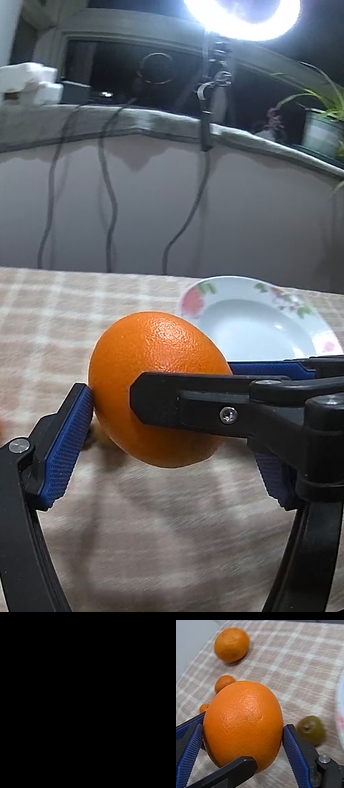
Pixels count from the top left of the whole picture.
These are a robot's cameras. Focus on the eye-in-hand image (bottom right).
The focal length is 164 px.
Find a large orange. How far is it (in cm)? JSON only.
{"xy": [242, 721], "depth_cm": 10.2}
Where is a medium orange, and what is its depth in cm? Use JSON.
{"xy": [231, 644], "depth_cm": 29.4}
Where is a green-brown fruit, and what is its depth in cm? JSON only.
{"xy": [310, 729], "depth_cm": 15.1}
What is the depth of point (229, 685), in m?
0.128
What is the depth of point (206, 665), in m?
0.384
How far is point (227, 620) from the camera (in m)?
0.495
